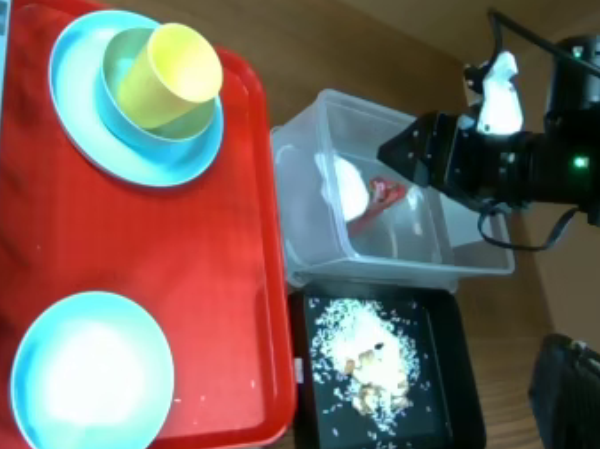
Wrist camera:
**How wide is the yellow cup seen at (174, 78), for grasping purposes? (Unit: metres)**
Something like 0.065m.

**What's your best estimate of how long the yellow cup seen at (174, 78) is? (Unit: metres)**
It's 0.094m long.

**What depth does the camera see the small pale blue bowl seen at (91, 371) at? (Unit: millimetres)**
That's 425mm.

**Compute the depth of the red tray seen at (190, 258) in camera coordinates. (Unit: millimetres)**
The camera is 534mm from the red tray seen at (190, 258).

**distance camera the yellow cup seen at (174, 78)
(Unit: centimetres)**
I'd say 47.9cm.

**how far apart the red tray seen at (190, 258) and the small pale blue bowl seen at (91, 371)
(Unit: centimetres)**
I get 14.2cm.

